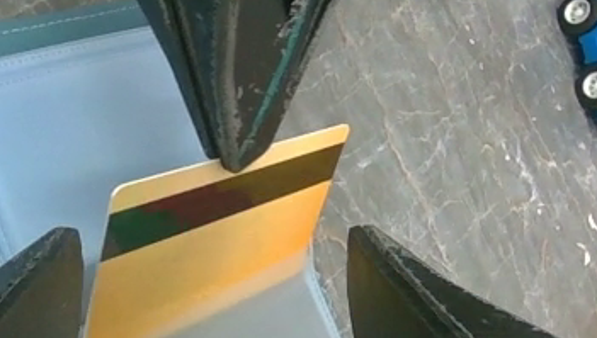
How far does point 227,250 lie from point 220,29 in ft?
0.25

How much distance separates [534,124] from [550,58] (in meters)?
0.06

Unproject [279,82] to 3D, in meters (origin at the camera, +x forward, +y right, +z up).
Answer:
(0.163, -0.005, 0.019)

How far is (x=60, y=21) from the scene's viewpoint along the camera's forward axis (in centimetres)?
20.6

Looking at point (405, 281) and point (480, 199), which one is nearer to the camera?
point (405, 281)

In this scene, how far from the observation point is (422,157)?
12.43 inches

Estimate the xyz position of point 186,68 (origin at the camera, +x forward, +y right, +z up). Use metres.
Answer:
(0.155, -0.024, 0.021)

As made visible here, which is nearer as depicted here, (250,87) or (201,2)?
(201,2)

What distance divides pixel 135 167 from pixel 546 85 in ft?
0.93

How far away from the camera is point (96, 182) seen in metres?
0.19

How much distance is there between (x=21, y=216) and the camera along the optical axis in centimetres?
17.7

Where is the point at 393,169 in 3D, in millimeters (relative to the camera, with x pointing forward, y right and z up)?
(299, 37, 0)

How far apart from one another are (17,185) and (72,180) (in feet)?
0.05

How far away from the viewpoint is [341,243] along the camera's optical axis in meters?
0.26

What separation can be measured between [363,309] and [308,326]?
10.2cm

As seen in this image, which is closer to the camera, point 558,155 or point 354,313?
point 354,313

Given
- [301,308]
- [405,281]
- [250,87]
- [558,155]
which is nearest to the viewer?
[405,281]

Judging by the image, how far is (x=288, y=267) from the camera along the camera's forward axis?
0.23 m

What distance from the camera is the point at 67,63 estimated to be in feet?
0.64

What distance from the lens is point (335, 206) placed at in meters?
0.27

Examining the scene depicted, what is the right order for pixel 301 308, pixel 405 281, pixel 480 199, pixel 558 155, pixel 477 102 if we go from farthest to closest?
pixel 558 155, pixel 477 102, pixel 480 199, pixel 301 308, pixel 405 281

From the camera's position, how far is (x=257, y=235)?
203 millimetres

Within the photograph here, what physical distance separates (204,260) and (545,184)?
241 millimetres
